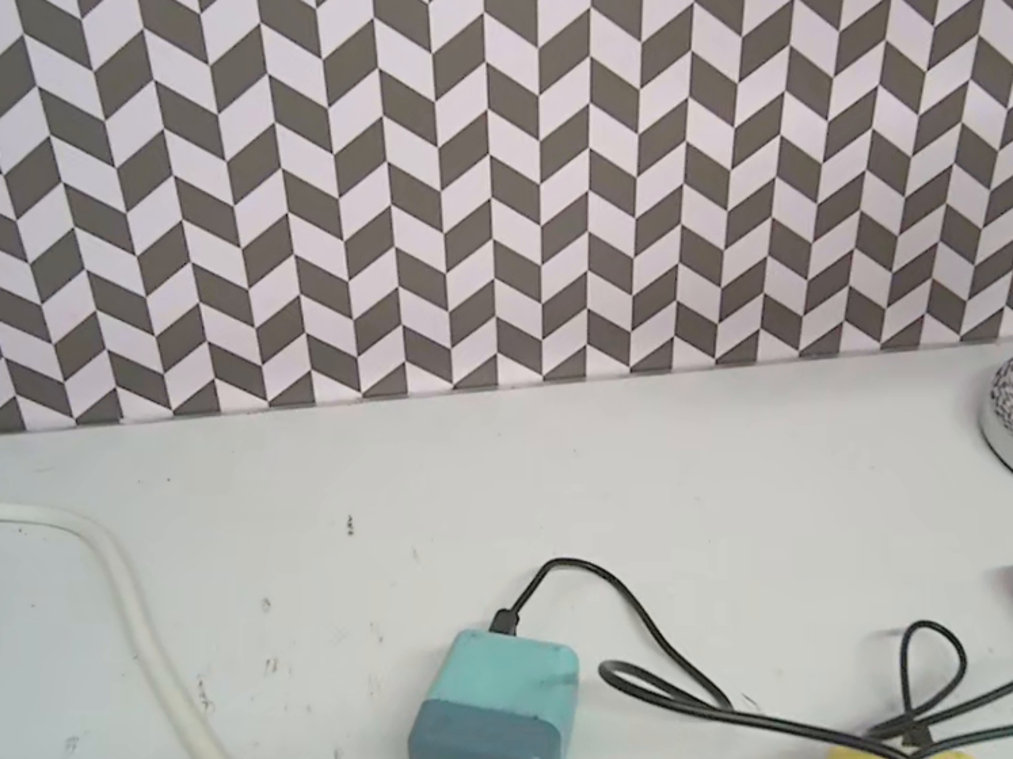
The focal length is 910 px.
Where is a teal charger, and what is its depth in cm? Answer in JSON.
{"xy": [499, 705], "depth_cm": 25.5}
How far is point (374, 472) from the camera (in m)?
0.406
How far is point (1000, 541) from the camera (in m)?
0.352
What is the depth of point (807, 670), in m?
0.298
